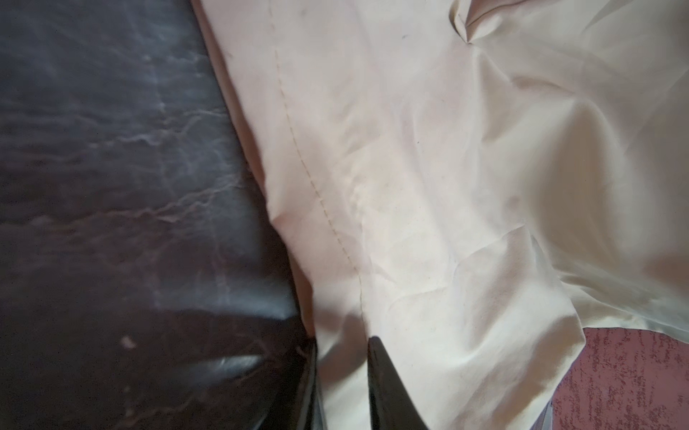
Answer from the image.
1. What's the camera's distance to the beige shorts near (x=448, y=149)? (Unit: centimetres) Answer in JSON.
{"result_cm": 15.1}
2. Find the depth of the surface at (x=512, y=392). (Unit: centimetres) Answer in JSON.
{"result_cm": 20.0}
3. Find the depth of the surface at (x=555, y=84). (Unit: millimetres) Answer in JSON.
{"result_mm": 194}
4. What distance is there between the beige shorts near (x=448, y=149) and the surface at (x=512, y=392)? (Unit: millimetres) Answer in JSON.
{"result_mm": 198}
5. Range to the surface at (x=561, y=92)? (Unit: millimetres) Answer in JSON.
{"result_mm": 193}
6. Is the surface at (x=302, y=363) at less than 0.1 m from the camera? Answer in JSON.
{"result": true}
